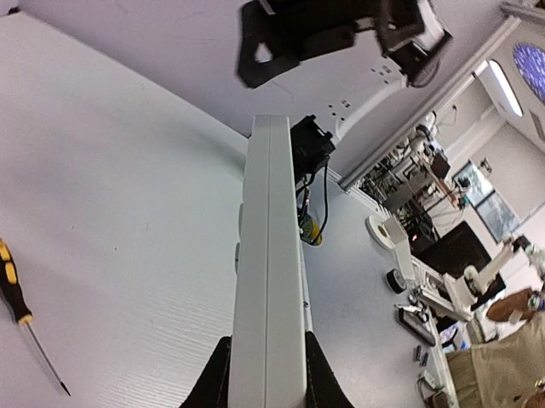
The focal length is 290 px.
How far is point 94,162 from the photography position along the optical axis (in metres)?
0.352

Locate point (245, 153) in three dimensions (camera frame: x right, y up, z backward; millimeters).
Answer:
(-42, 101, -639)

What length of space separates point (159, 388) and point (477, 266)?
177.5cm

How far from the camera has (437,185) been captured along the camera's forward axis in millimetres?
2662

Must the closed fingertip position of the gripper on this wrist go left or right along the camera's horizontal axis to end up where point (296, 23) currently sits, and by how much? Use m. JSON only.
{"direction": "right", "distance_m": 0.027}

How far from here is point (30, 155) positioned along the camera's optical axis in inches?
11.21

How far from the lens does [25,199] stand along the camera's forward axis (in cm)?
25.2

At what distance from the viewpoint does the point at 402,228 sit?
0.809m

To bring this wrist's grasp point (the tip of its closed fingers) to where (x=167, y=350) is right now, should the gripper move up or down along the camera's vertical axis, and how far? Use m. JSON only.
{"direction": "down", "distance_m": 0.103}

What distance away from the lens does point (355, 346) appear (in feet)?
1.380

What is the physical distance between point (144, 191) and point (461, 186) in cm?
283.2

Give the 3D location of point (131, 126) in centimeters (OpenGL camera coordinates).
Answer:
(-22.7, 12.4, -45.1)

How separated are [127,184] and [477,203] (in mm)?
5762

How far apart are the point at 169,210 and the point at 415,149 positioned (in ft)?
7.549

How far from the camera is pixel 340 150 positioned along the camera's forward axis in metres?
0.777

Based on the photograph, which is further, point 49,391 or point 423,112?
point 423,112

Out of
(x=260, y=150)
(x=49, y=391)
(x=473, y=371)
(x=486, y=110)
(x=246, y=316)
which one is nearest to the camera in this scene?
(x=246, y=316)

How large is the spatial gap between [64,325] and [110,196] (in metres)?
0.179

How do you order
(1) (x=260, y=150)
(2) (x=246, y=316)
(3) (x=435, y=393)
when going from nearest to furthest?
1. (2) (x=246, y=316)
2. (1) (x=260, y=150)
3. (3) (x=435, y=393)

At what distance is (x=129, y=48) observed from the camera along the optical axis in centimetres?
56.4

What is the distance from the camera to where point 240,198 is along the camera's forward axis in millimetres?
530

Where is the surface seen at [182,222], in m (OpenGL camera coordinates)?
(-0.114, -0.033, -0.392)

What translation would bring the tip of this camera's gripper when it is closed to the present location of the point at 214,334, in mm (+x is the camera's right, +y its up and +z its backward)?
(-58, -104, -214)

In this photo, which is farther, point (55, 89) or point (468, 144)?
point (468, 144)

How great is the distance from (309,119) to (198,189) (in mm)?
242

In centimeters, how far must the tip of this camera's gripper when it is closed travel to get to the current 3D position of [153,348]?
21.6

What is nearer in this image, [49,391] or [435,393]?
[49,391]
